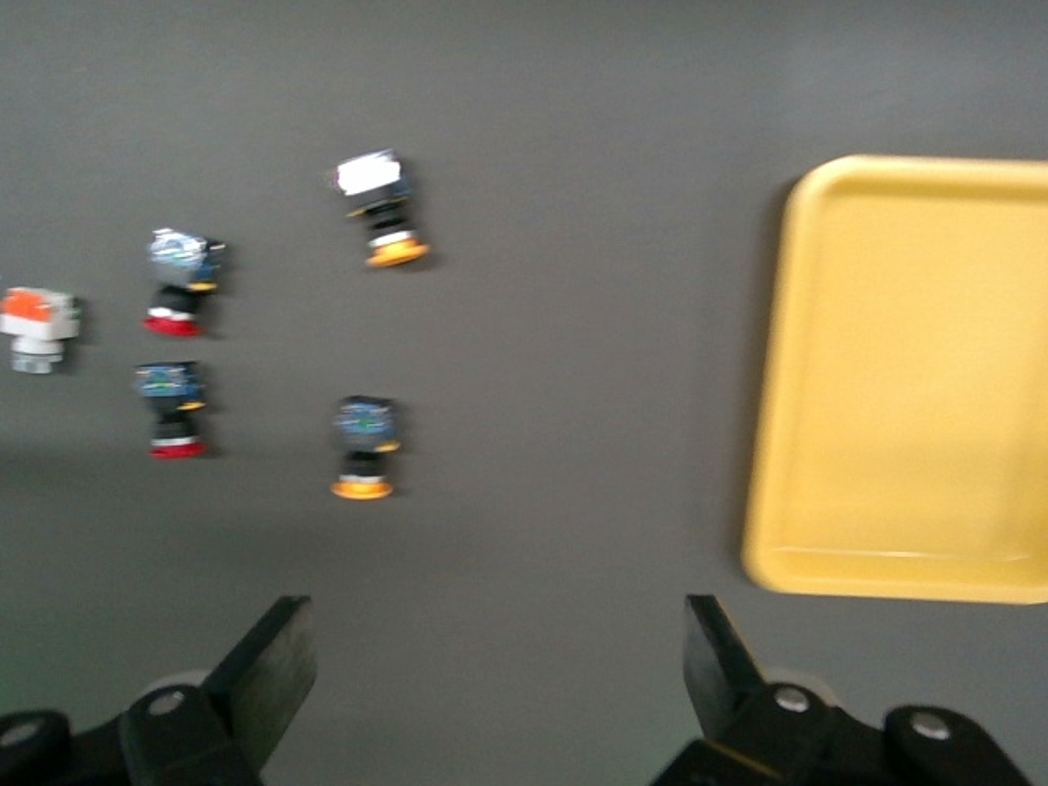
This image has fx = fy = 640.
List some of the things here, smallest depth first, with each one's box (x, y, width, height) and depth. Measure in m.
- small black toy figure: [334, 151, 95, 116], 0.450 m
- small black toy figure: [142, 228, 84, 109], 0.467 m
- small white orange toy: [0, 287, 80, 86], 0.488 m
- small black toy figure: [332, 396, 68, 103], 0.489 m
- small black toy figure: [136, 362, 70, 96], 0.491 m
- yellow plastic tray: [743, 156, 305, 447], 0.500 m

